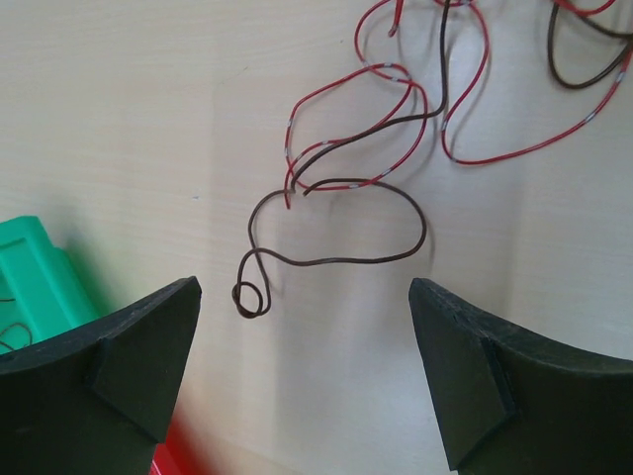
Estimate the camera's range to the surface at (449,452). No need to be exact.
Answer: Approximately 111 millimetres.
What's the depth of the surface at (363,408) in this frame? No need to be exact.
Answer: 183 millimetres.
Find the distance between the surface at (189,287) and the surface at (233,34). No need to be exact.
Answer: Straight line: 132 millimetres.
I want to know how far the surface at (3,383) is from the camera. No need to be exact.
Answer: It's 59 millimetres away.
